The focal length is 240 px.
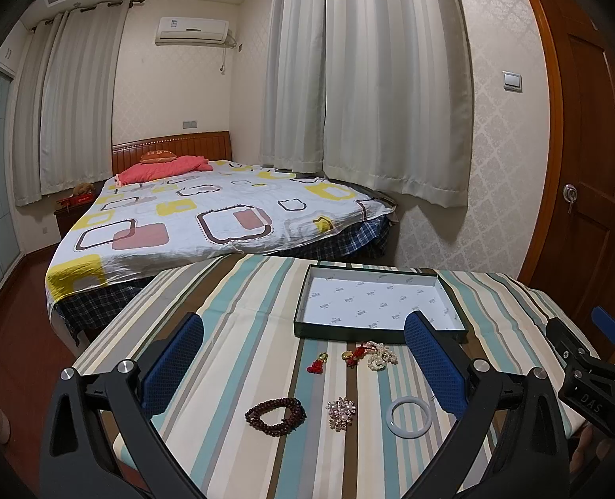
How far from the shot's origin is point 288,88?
1.389 metres

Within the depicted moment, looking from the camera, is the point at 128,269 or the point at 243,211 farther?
the point at 243,211

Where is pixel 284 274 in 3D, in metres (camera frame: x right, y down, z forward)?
(-0.057, 0.063, 0.602)

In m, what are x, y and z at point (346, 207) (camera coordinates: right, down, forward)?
(0.172, -0.188, 1.065)

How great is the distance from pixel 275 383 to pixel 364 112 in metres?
1.170

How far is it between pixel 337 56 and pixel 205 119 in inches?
74.64

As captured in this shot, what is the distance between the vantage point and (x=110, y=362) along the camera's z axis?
28.6 cm

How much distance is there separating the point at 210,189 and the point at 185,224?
0.532 metres

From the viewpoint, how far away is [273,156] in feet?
5.843

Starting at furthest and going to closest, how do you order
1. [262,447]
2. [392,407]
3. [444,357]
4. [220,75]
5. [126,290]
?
1. [220,75]
2. [126,290]
3. [392,407]
4. [262,447]
5. [444,357]

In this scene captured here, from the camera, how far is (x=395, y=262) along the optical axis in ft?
4.236

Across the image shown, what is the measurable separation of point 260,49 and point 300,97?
1138 mm

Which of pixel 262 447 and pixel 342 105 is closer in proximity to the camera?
pixel 262 447

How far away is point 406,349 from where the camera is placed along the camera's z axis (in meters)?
0.379

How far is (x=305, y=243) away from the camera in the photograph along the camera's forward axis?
35.76 inches

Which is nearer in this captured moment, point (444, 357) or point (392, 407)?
point (444, 357)

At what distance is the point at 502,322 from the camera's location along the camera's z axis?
16.21 inches

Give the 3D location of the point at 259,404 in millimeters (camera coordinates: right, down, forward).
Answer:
(-64, 211, 278)

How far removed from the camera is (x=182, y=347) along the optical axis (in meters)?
0.088

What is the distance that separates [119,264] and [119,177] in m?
1.793

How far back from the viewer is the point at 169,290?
0.500 m

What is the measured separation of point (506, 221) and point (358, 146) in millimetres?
805

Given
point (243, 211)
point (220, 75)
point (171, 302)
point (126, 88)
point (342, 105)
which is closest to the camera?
point (171, 302)
